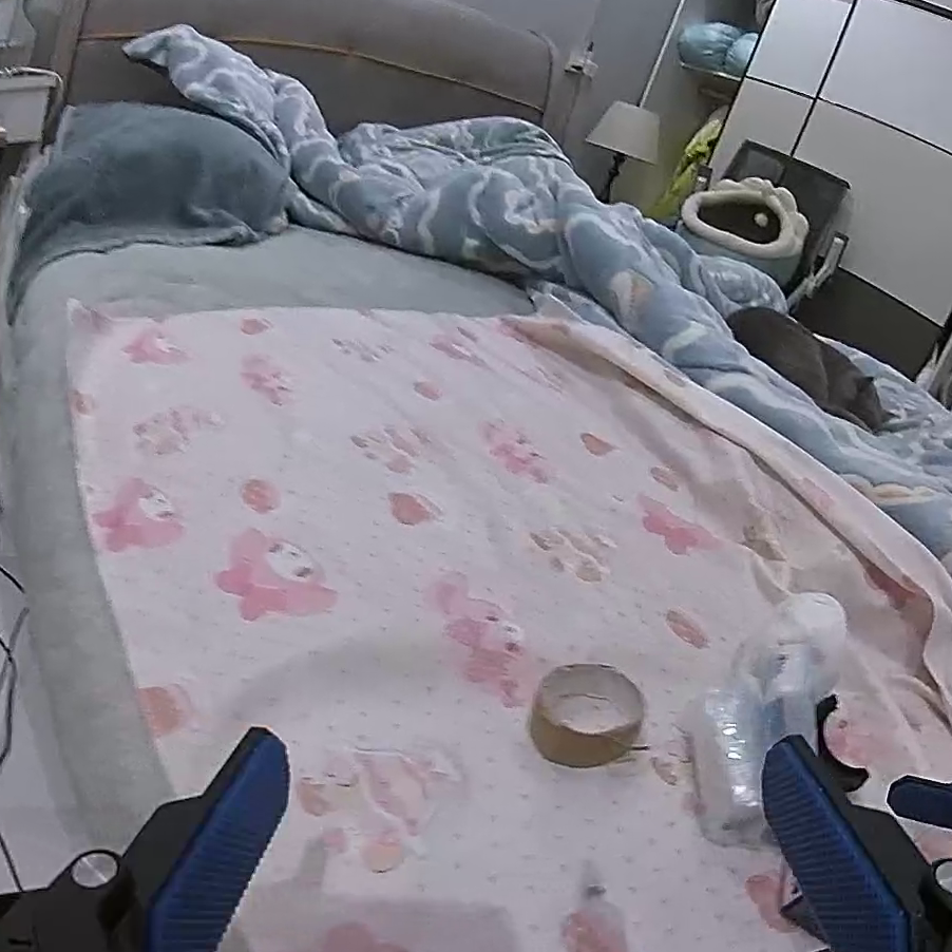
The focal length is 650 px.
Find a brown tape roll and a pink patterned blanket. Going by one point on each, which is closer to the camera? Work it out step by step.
Brown tape roll: pixel (588, 712), depth ≈ 26.1 cm
Pink patterned blanket: pixel (359, 538), depth ≈ 33.2 cm
Compare the depths: 26.1 < 33.2
Closer: brown tape roll
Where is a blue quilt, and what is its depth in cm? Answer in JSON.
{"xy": [633, 285], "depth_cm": 65.7}
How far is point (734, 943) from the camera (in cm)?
20.6
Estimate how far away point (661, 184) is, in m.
2.345
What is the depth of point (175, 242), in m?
0.656
